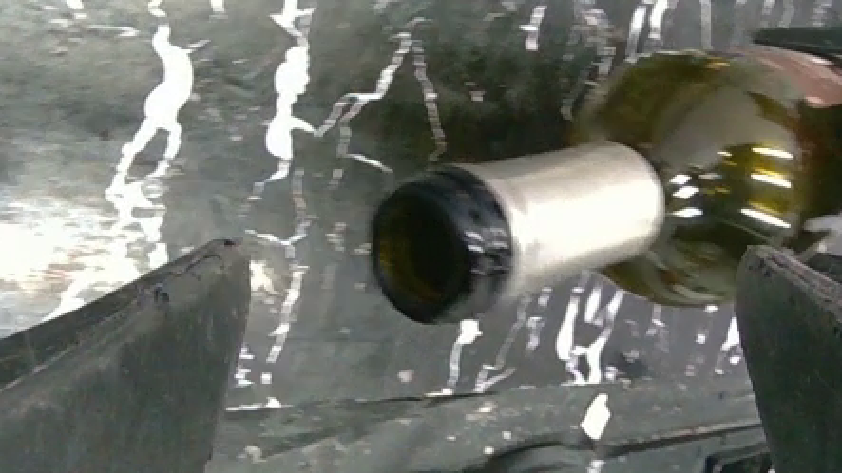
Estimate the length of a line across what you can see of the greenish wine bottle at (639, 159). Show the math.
Real size ~ 6.3 cm
Opposite edges: (633, 63), (649, 298)
Apparent size = sqrt((649 - 633)**2 + (298 - 63)**2) = 236 px
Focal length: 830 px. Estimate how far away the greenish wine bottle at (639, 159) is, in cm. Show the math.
Depth = focal length * real size / apparent size = 830 * 6.3 / 236 = 22.2 cm
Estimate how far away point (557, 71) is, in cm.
30.4
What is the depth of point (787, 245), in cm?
21.9
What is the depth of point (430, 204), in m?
0.144
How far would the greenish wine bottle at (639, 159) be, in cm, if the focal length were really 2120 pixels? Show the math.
Depth = focal length * real size / apparent size = 2120 * 6.3 / 236 = 56.6 cm
